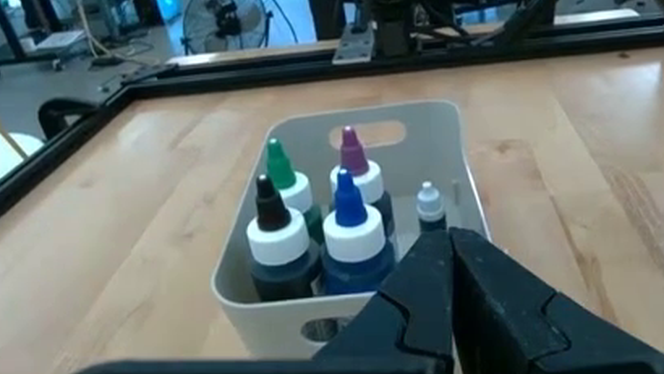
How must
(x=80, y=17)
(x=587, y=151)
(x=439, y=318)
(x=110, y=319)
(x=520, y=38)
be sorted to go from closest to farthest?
(x=439, y=318) < (x=110, y=319) < (x=587, y=151) < (x=520, y=38) < (x=80, y=17)

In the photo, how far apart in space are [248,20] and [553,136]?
10.060 ft

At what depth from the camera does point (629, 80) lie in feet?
1.77

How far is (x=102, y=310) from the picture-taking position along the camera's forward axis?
0.38 metres

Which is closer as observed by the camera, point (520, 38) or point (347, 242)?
point (347, 242)

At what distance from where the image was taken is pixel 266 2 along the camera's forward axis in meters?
3.30

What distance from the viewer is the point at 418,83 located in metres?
0.63

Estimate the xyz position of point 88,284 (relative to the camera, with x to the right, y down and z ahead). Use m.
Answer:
(-0.177, 0.070, 0.413)

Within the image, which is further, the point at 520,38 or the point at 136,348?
the point at 520,38

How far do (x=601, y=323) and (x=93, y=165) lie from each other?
600mm

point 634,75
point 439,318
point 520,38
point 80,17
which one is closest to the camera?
point 439,318

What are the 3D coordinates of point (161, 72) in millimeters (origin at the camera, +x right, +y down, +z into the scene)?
(-243, -166, 776)

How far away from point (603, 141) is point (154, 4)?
4.43 metres

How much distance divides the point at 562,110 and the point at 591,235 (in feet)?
0.66

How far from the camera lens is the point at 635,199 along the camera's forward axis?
0.37 m

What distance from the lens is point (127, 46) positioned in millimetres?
3922

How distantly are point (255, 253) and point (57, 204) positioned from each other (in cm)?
35.2

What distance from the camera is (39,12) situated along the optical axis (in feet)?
13.02

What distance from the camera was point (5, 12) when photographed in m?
3.91

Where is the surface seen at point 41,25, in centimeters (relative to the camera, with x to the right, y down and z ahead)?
(-212.1, -119.8, 403.4)

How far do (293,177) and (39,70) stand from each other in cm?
423.3

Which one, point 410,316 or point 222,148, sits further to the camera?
point 222,148

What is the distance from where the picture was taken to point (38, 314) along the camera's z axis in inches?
15.46
